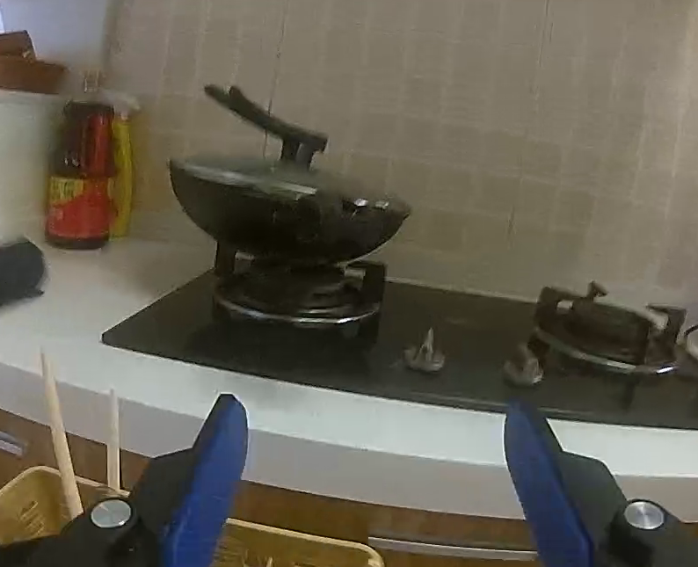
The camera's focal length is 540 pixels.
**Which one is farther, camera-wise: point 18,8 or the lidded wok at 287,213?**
point 18,8

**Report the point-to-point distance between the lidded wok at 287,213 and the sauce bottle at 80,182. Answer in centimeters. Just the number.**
45.3

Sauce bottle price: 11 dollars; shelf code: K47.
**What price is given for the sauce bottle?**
11 dollars

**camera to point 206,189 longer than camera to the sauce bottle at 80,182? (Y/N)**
N.

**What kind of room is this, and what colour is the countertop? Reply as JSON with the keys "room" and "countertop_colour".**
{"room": "kitchen", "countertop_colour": "white"}

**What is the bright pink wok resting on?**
The wok is black, not pink, and it rests on a gas burner.

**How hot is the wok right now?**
I can't tell the wok's temperature from a photo.

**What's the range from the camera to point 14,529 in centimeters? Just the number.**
21.1

